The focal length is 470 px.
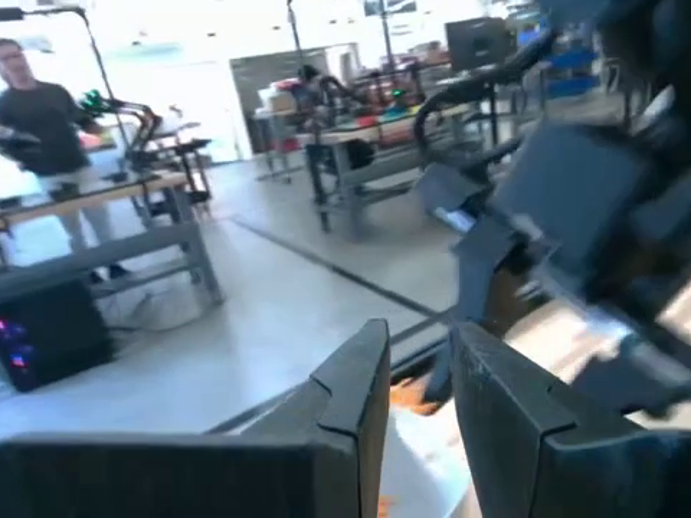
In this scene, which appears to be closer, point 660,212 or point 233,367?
point 660,212

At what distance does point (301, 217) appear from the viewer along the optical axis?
15.934 ft

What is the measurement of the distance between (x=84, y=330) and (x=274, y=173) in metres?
4.013

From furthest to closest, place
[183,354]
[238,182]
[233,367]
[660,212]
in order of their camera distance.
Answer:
[238,182], [183,354], [233,367], [660,212]

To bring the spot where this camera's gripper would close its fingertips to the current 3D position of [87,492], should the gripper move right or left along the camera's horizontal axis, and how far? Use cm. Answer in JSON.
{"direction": "left", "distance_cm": 3.9}

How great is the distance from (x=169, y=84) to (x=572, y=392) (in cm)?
562.6

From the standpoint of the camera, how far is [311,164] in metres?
4.135

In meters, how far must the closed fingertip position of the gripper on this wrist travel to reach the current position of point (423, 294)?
2.675

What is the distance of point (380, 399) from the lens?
72 mm

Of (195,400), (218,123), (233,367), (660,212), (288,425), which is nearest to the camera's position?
(288,425)

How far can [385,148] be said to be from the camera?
13.465 ft

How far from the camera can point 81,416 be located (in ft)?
7.316

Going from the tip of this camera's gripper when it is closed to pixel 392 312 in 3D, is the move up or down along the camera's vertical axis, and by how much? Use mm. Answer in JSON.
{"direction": "down", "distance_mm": 281}

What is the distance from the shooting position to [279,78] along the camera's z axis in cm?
544.6

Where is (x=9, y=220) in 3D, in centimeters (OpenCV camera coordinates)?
(-177.7, -20.2, 259.9)

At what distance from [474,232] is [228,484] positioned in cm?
18.5

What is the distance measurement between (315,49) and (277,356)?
3.953m

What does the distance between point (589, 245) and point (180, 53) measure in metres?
5.636

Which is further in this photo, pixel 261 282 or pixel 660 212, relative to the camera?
pixel 261 282

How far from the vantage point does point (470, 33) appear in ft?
13.929

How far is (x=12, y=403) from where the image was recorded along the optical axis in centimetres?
245.2

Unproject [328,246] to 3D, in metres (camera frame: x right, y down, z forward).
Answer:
(-0.128, -0.101, 3.896)

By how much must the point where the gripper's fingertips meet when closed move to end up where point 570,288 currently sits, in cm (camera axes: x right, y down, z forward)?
(6.8, -0.9, 6.4)

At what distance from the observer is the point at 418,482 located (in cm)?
33.2

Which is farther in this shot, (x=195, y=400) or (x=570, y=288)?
(x=195, y=400)

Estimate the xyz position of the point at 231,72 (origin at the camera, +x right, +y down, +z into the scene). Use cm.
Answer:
(-125.3, -206.2, 526.4)

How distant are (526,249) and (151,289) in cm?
374.8
